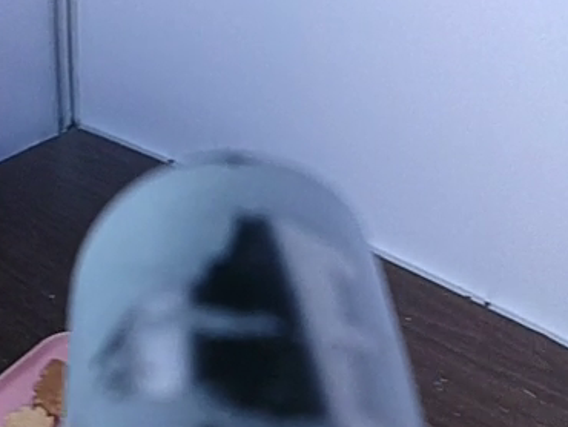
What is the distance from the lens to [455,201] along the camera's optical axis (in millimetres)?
576

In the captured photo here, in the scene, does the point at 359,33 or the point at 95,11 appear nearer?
the point at 359,33

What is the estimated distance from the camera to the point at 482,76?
506 millimetres

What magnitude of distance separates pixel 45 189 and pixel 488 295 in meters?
0.572

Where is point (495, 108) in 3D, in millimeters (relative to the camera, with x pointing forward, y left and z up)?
(514, -223, 112)

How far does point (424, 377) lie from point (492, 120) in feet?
0.887

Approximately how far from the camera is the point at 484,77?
507 mm

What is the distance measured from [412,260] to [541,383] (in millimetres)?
218

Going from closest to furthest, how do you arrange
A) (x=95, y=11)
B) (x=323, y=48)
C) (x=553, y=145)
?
(x=553, y=145) → (x=323, y=48) → (x=95, y=11)

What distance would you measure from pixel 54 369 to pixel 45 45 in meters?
0.553

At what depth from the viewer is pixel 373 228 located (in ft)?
2.096

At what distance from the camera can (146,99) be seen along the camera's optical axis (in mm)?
728

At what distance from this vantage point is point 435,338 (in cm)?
51.6

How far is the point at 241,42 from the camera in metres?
0.623

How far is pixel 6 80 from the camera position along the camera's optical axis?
2.241 feet

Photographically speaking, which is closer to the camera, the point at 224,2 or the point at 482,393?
the point at 482,393

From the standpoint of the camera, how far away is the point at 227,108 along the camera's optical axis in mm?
671

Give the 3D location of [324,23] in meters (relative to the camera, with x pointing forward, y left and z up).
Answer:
(0.564, -0.050, 0.214)

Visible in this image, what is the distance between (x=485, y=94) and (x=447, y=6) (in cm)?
9.8

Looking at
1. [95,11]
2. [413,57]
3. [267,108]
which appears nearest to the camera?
[413,57]

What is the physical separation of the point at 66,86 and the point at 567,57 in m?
0.713

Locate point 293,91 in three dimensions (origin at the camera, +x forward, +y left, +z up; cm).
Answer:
(61.8, -1.4, 14.7)

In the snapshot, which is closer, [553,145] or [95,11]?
[553,145]
